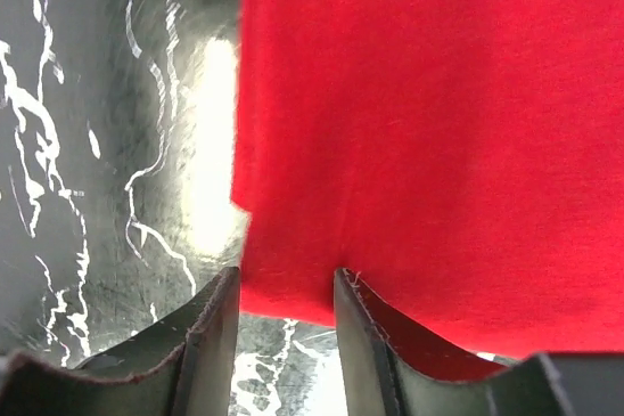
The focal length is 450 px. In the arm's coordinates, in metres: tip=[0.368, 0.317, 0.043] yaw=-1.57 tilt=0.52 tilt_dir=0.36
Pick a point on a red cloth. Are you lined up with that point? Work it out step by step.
Red cloth: at (443, 105)
Where the gripper would land: (291, 265)
Gap right in the picture: about 0.045 m
Gap up in the picture: about 0.056 m
Picture right, in the arm's axes = (cos(yaw), sin(yaw)) = (cos(-1.57), sin(-1.57)) = (0.001, -1.000)
Picture up, in the arm's axes = (-sin(yaw), cos(yaw)) = (1.000, 0.001)
Move = gap right * picture right + gap up * picture up = 0.045 * (0.001, -1.000) + 0.056 * (1.000, 0.001) = (0.056, -0.045) m
Goal = tip + move = (0.368, 0.317) + (0.056, -0.045) = (0.424, 0.272) m
Distance to move = sqrt(0.056^2 + (-0.045)^2) = 0.072 m
Lined up (within 0.02 m)? 0.072 >= 0.02, so no
